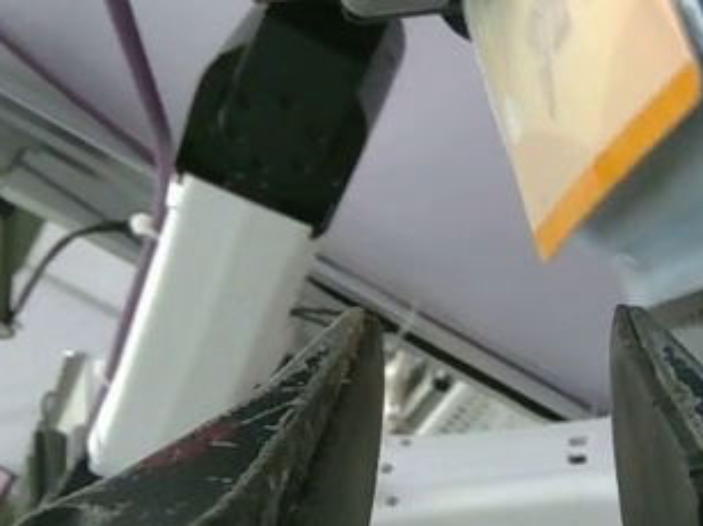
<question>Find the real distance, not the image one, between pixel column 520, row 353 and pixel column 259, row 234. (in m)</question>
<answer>About 0.476 m apart.</answer>
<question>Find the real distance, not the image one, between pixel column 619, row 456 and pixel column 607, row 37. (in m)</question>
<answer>About 0.055 m apart.</answer>
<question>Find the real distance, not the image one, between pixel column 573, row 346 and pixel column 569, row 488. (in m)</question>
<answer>About 0.369 m apart.</answer>
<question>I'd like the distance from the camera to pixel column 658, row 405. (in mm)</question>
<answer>It's roughly 100 mm from the lens.</answer>
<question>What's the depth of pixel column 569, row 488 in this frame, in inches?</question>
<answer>About 16.8 in.</answer>
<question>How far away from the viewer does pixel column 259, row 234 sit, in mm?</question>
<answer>I'd say 363 mm.</answer>
